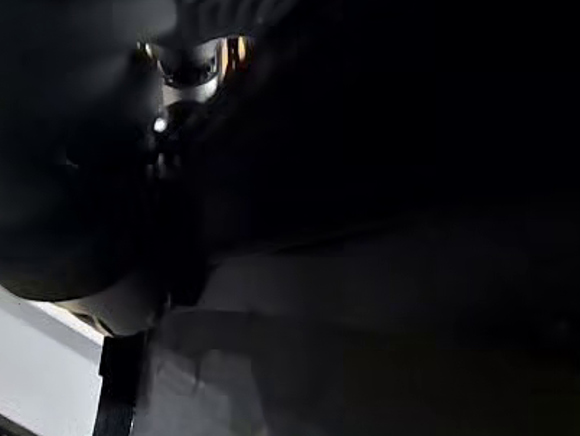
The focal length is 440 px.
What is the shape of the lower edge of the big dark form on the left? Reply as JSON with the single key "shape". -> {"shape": "curved"}
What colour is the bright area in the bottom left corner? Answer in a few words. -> White or pale grey
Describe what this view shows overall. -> The view is very dark, with most of the right side nearly black and a dim grey, uneven surface below. A large dark rounded form fills the left side, with a few shiny highlights near the top. A bright pale area shows in the lower left corner, crossed by a dark narrow upright piece.
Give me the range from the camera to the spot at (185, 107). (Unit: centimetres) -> 12.3 cm.
